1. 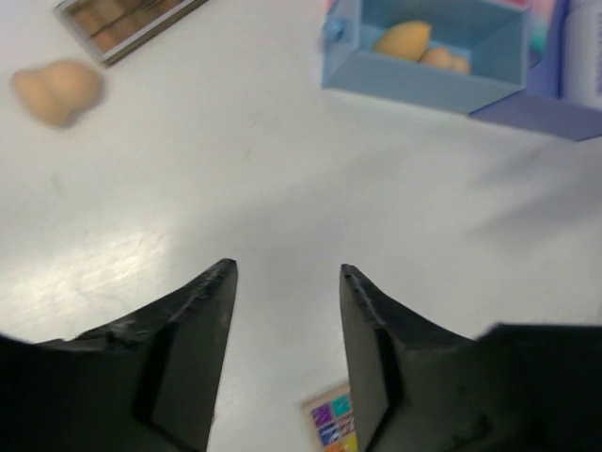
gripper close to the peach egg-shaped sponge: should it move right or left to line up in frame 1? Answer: right
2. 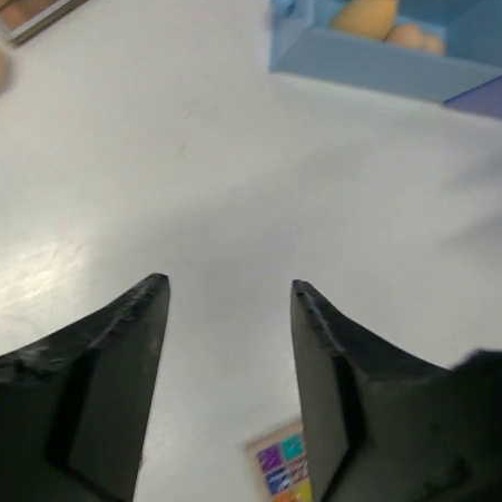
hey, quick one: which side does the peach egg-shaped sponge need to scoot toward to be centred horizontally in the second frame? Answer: left
